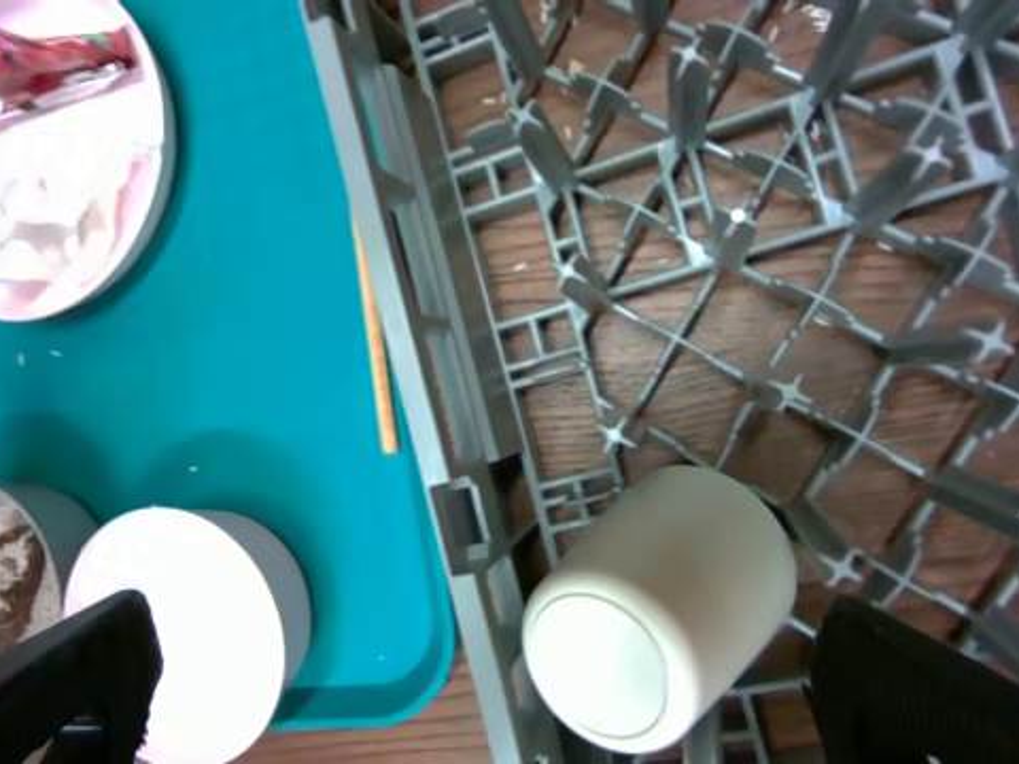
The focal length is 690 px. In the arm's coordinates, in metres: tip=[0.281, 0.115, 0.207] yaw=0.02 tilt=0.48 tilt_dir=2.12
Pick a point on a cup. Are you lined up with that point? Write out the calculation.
Cup: pixel (661, 605)
Where the gripper would land: (606, 454)
Error right in the picture ≈ 0.023 m
Error up in the picture ≈ -0.027 m
Picture right, in the arm's axes = (cos(yaw), sin(yaw)) = (cos(0.02), sin(0.02)) = (1.000, 0.020)
Picture up, in the arm's axes = (-sin(yaw), cos(yaw)) = (-0.020, 1.000)
Move = error right × picture right + error up × picture up = 0.023 × (1.000, 0.020) + (-0.027) × (-0.020, 1.000) = (0.024, -0.027) m
Target = tip + move = (0.281, 0.115) + (0.024, -0.027) = (0.305, 0.088) m
Length of the move = √(0.024² + (-0.027)²) = 0.036 m
Lined up (within 0.02 m)? 0.036 ≥ 0.02, so no
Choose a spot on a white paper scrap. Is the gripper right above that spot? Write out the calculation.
White paper scrap: pixel (32, 213)
Where the gripper would land: (606, 454)
Error right in the picture ≈ -0.315 m
Error up in the picture ≈ 0.121 m
Picture right, in the arm's axes = (cos(yaw), sin(yaw)) = (cos(0.02), sin(0.02)) = (1.000, 0.020)
Picture up, in the arm's axes = (-sin(yaw), cos(yaw)) = (-0.020, 1.000)
Move = error right × picture right + error up × picture up = -0.315 × (1.000, 0.020) + 0.121 × (-0.020, 1.000) = (-0.317, 0.115) m
Target = tip + move = (0.281, 0.115) + (-0.317, 0.115) = (-0.036, 0.230) m
Length of the move = √((-0.317)² + 0.115²) = 0.337 m
Lined up (within 0.02 m)? 0.337 ≥ 0.02, so no
